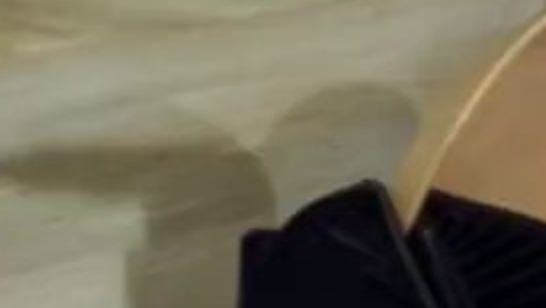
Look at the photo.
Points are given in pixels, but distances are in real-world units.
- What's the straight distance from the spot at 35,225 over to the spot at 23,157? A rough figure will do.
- 4 centimeters.
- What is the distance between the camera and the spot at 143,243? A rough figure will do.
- 47 centimeters.
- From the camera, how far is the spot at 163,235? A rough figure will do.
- 48 centimeters.
